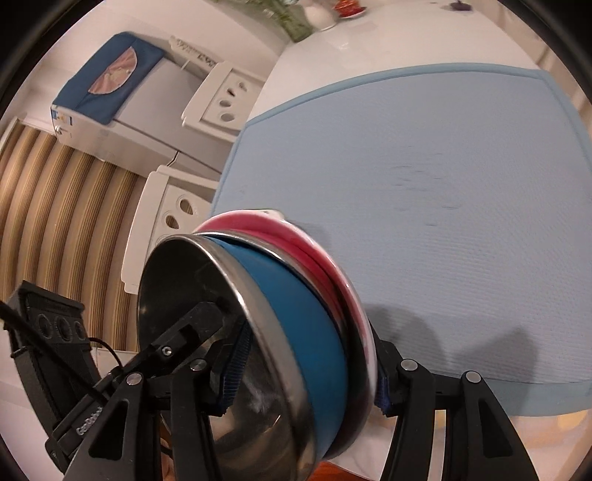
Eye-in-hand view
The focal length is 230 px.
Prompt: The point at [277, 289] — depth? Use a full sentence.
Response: In camera coordinates, the point at [277, 289] has a depth of 80 mm.

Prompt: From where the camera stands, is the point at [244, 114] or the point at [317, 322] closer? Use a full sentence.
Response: Depth-wise, of the point at [244, 114] and the point at [317, 322], the nearer is the point at [317, 322].

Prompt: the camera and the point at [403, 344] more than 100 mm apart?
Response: Yes.

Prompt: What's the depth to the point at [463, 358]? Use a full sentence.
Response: Looking through the camera, the point at [463, 358] is about 162 mm away.

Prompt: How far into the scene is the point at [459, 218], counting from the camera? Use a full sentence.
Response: The distance from the camera to the point at [459, 218] is 194 mm.

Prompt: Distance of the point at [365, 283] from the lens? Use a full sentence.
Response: Seen from the camera, the point at [365, 283] lies at a depth of 248 mm.

